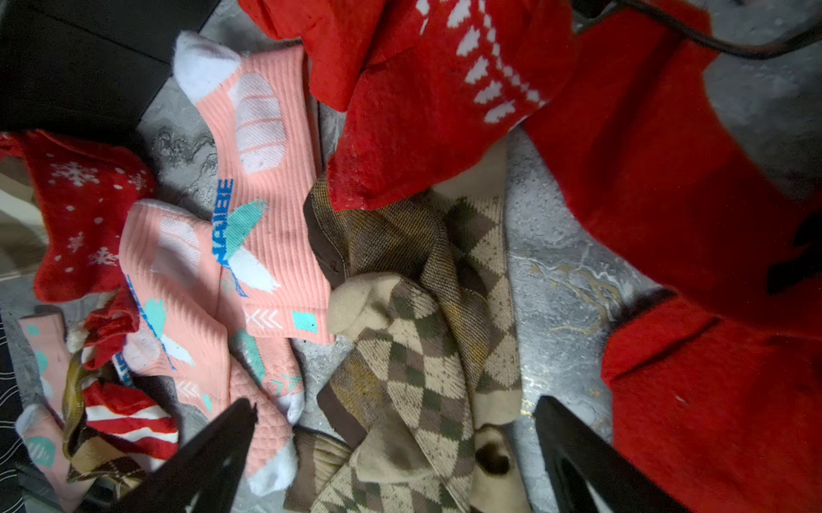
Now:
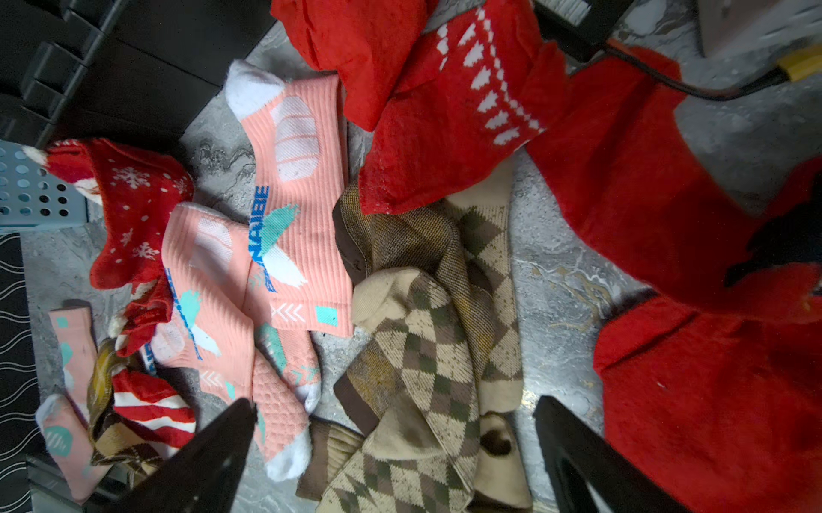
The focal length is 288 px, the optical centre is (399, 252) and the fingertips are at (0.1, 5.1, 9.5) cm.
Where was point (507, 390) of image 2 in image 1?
[504, 401]
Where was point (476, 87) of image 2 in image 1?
[462, 53]
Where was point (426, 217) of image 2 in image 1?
[408, 211]
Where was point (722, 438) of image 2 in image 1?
[752, 461]
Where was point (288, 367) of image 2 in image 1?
[268, 376]
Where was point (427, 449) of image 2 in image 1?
[416, 471]
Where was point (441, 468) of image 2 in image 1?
[434, 485]
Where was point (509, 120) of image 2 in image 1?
[503, 91]
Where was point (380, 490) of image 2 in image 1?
[370, 507]
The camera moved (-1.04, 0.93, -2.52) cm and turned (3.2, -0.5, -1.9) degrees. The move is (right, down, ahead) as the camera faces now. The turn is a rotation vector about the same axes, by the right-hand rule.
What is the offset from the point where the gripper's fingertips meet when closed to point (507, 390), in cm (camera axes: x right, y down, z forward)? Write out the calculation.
Match in image 1: (504, 401)
Lens distortion: small
Corrected for the turn = (504, 401) rotated by (-3.2, 0.5, 1.9) degrees = (505, 426)
Disparity in y = 426 - 390 = 36 px
Pixels from centre = 426 - 252 = 174 px
Depth = (focal length * move down - pixels from centre * move ahead) / disparity = (288 * 0.93 - 174 * (-2.52)) / 36 = (267.84 - (-438.48)) / 36 = 706.32 / 36 = 19.6 cm
Right of the camera ≈ 7.4 cm
Down from the camera ≈ 8.8 cm
Offset = (right, down, depth) - fingertips = (7.4, 8.8, 19.6) - (0.1, 5.1, 9.5) = (7.3, 3.7, 10.1) cm
Between the fingers? no
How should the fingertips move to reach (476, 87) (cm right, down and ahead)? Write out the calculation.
Match in image 1: (462, 53)
Lens distortion: small
Corrected for the turn = (462, 53) rotated by (-3.2, 0.5, 1.9) degrees = (468, 78)
Disparity in y = 78 - 87 = -9 px, too small to triangulate
Depth by eye ≈ 17.5 cm
Right of the camera ≈ 4.7 cm
Down from the camera ≈ -9.4 cm
Offset = (right, down, depth) - fingertips = (4.7, -9.4, 17.5) - (0.1, 5.1, 9.5) = (4.6, -14.5, 8.0) cm
Between the fingers? no
